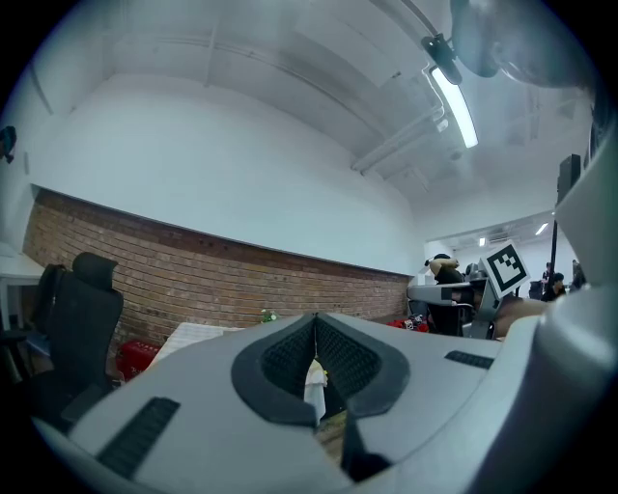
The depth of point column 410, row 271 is 2.45 m.
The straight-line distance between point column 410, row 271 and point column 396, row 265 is 0.63 m.
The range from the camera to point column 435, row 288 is 0.18 m.
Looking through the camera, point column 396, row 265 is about 2.14 m away.
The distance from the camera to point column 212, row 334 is 0.78 m.
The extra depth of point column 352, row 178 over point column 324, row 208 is 0.39 m.
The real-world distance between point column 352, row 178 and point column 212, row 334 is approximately 2.24 m.
